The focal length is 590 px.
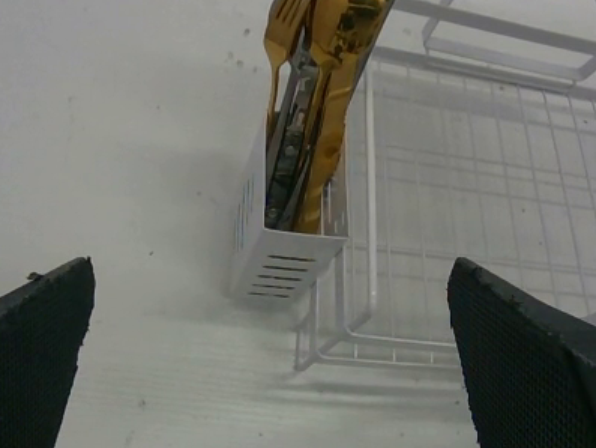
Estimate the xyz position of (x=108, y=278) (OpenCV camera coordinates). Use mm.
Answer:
(-129, 37, 398)

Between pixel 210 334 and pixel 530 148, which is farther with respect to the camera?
pixel 530 148

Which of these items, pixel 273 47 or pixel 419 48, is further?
pixel 419 48

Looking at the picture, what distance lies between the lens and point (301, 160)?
354mm

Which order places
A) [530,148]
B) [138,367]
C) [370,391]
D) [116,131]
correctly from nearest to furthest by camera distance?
[138,367]
[370,391]
[116,131]
[530,148]

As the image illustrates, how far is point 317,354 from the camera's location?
38.7 cm

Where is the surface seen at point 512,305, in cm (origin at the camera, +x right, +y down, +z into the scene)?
(3.9, 1.5, 10.6)

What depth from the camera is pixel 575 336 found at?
91mm

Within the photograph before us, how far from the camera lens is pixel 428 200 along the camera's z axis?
0.494m

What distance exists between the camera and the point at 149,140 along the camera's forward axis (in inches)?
17.70

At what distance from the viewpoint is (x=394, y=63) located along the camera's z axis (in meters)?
0.539

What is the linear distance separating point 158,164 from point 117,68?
3.72 inches

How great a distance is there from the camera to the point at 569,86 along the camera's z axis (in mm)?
592

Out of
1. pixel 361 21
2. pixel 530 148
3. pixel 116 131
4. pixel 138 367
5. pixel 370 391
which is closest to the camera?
pixel 361 21

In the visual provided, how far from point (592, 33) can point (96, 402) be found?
0.629 metres

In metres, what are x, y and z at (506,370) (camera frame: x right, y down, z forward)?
(0.037, 0.026, 0.105)

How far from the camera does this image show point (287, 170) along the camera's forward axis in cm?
35.8

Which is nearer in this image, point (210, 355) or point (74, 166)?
point (210, 355)

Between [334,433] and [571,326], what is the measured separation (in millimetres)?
324

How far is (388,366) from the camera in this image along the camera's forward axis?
0.422 metres

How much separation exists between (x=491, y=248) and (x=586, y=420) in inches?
17.09

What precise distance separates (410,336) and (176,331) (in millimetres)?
171

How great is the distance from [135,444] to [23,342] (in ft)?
0.894
